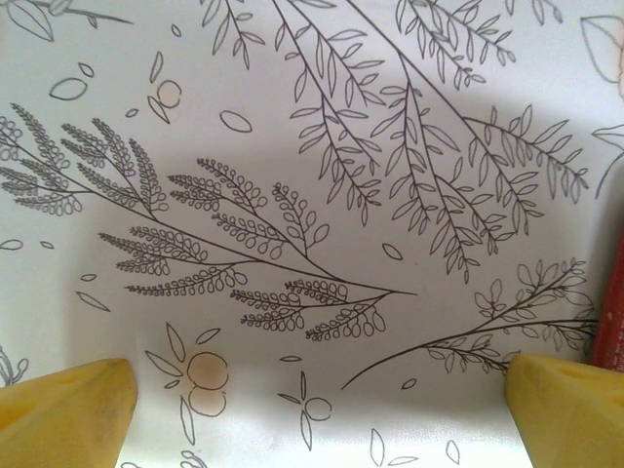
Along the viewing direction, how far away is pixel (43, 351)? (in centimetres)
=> 9.6 centimetres
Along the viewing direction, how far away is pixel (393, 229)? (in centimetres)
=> 9.0 centimetres
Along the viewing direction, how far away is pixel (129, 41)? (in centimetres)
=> 8.6 centimetres
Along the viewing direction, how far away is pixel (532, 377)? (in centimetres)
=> 8.4 centimetres
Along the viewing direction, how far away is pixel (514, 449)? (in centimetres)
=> 9.6 centimetres
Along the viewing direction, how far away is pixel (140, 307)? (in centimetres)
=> 9.4 centimetres
